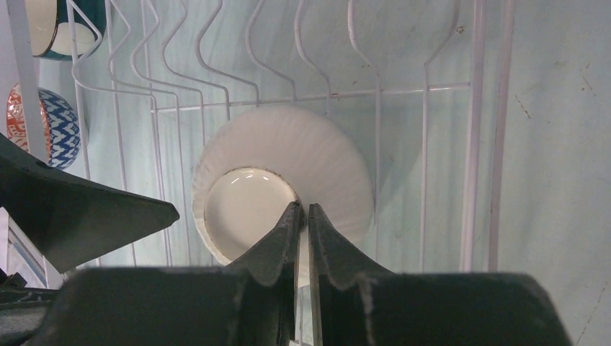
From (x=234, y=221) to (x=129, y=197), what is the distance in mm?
80

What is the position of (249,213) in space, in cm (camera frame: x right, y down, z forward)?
(-2.9, 2.0, 15.6)

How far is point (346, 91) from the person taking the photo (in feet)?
0.730

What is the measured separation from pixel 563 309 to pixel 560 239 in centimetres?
4.1

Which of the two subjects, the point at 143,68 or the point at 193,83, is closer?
the point at 193,83

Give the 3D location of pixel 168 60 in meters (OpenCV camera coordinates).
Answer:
(-0.140, -0.113, 0.310)

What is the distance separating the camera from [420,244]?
20.9 cm

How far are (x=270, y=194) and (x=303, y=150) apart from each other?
27 mm

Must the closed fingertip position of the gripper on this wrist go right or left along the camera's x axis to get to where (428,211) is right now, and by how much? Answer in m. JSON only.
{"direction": "right", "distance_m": 0.081}

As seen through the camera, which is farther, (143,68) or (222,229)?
(143,68)

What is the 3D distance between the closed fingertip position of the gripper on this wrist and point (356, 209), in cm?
2.9

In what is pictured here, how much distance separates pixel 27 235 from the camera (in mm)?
180

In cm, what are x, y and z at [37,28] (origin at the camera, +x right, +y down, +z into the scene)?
(-26.5, -14.2, 30.2)

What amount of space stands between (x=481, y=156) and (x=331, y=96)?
10.7 centimetres

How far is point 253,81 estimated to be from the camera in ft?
0.859

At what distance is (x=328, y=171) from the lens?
15.5cm

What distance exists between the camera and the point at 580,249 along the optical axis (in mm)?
168

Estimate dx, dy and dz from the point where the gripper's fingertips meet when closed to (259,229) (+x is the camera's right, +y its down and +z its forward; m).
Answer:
(-0.023, 0.011, 0.007)

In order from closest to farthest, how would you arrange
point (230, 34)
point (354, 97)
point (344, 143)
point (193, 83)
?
point (344, 143)
point (354, 97)
point (230, 34)
point (193, 83)

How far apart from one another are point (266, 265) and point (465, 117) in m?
0.163

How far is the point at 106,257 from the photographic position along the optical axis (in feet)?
1.380

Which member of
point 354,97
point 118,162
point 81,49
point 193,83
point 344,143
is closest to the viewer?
point 344,143

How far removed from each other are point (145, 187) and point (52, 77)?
240 mm

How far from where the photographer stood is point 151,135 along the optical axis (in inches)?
13.35

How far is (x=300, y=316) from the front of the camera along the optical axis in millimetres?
264

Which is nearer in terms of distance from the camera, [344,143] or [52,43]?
[344,143]

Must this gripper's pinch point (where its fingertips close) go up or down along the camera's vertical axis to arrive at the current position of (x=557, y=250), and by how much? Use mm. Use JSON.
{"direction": "down", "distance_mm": 27}
